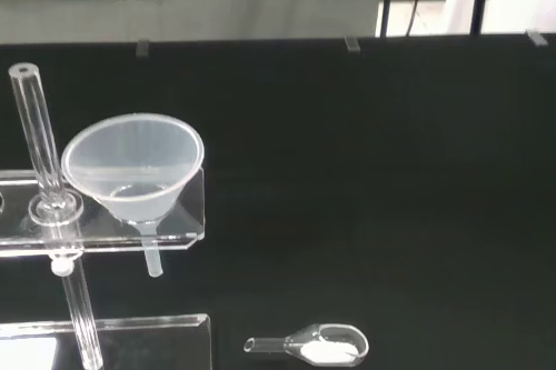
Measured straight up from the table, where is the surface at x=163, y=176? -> It's 18.8 cm up.
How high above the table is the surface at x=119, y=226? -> It's 18.2 cm up.
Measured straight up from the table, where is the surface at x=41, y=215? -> It's 18.1 cm up.
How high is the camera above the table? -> It's 48.3 cm up.
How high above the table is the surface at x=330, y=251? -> Its height is 0.0 cm.
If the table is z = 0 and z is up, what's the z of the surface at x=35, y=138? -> It's 23.5 cm up.
